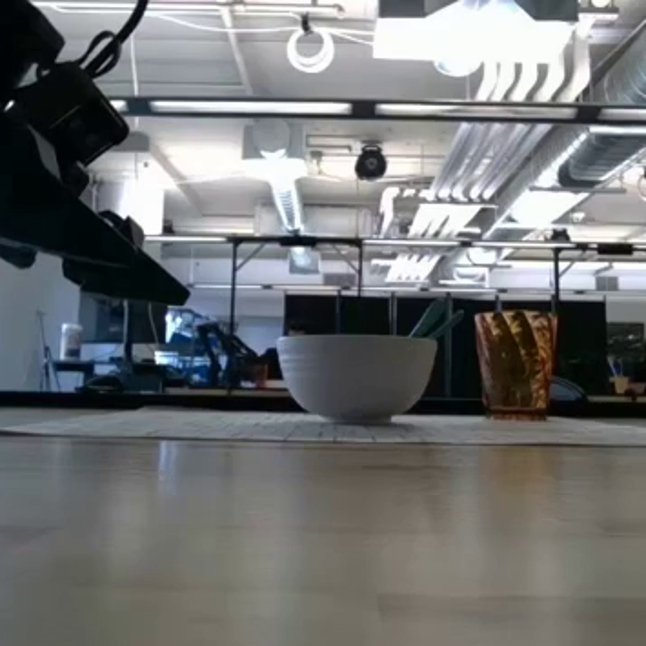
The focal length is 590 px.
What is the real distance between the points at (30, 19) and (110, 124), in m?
0.08
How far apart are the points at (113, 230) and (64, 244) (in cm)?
2.4
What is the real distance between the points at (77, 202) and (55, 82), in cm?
10.0
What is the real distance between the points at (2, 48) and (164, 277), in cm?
16.6
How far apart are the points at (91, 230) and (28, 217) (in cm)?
3.0
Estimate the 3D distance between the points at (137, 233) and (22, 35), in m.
0.14
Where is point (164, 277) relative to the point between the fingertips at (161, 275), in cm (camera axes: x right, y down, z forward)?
-1.0, -0.3, 4.3
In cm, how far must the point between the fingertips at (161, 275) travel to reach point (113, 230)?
4.8
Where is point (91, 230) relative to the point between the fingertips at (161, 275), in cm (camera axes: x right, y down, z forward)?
-2.1, -1.9, -4.5
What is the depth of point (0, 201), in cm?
29.0
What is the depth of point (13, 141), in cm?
28.0
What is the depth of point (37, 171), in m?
0.29
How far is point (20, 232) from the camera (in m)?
0.29
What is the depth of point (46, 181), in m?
0.29
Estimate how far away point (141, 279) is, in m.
0.38
